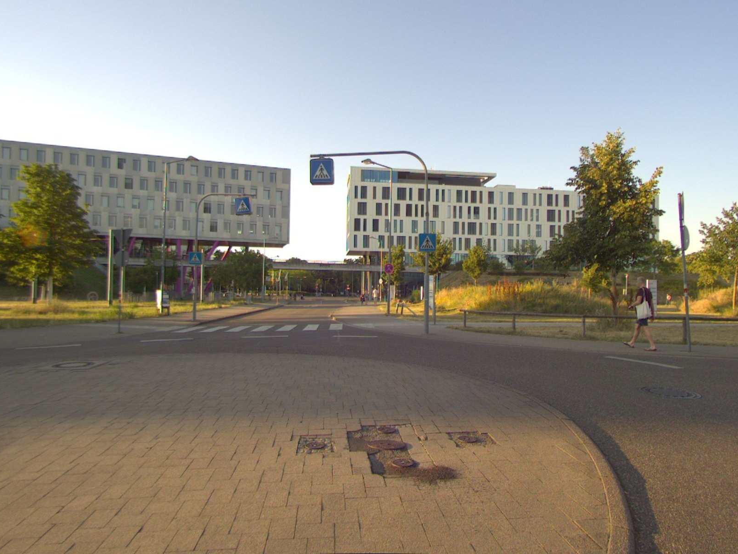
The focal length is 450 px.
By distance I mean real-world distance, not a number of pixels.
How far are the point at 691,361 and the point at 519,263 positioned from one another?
73.6 meters

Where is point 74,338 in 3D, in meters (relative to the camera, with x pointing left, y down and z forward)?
(9.07, 1.83, 14.08)

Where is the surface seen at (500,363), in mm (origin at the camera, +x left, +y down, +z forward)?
(-2542, 1611, 8759)

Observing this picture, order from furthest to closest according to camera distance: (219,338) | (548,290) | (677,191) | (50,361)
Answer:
(548,290) → (219,338) → (677,191) → (50,361)

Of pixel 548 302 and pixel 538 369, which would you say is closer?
pixel 538 369

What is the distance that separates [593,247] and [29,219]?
91.6ft

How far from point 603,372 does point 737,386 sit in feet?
5.93

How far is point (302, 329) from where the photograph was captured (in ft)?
52.6

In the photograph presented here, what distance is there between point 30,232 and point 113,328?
13035 millimetres

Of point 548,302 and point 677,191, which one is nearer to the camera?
point 677,191

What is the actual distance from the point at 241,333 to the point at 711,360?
12.5 m

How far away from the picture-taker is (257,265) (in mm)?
68219

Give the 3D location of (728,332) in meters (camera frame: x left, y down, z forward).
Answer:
(-11.73, 1.75, 14.64)

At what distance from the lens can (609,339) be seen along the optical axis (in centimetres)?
1245

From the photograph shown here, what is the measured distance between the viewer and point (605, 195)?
15241mm

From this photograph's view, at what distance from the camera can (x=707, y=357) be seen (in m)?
9.42

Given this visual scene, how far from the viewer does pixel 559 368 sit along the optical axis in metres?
8.19

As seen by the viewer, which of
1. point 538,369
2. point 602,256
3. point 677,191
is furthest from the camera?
point 602,256

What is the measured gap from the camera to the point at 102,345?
1233 centimetres

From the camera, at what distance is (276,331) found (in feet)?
50.1

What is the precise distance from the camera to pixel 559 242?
15.5 metres

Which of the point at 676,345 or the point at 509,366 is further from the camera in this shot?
the point at 676,345

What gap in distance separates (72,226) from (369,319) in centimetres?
1874
